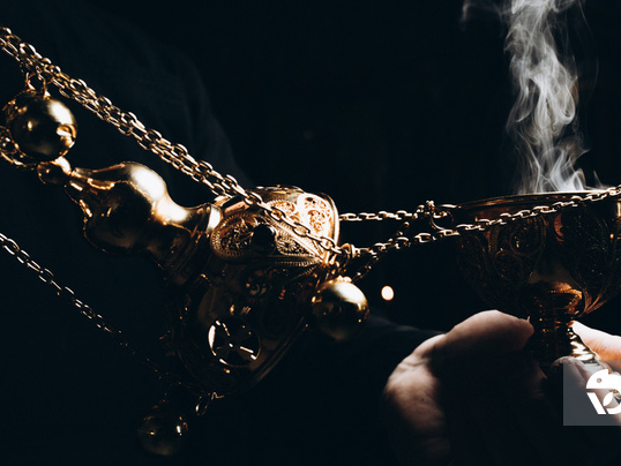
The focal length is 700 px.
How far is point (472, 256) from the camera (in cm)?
37.0
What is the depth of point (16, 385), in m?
0.461
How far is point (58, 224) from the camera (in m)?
0.508
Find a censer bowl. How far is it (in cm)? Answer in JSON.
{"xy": [554, 258], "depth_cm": 34.6}
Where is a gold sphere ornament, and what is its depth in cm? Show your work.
Position in the image: (40, 126)
Endpoints: (12, 100), (68, 150)
Size in the image = sqrt((68 - 12)^2 + (150 - 100)^2) = 75 px
True size: about 2.9 cm
Distance from the camera = focal length * true size / size in the image = 700 * 2.9 / 75 = 27.1 cm
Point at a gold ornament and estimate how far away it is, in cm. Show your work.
Position in the image: (339, 308)
Endpoints: (336, 278), (343, 340)
Size in the image = sqrt((343 - 336)^2 + (340 - 278)^2) = 62 px
True size: about 2.7 cm
Distance from the camera = focal length * true size / size in the image = 700 * 2.7 / 62 = 30.5 cm
